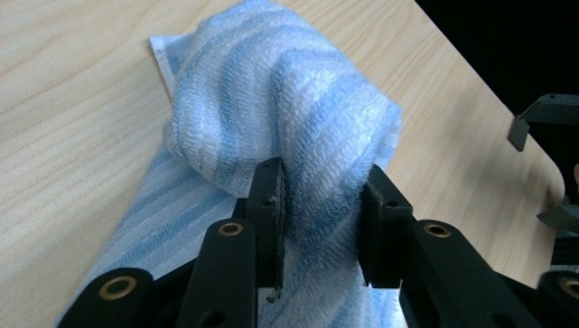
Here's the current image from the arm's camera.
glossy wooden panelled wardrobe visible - No.
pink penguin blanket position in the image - No pink penguin blanket in view.
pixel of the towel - (287, 110)
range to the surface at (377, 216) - 7.7 cm.
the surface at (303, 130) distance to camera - 9.4 cm.
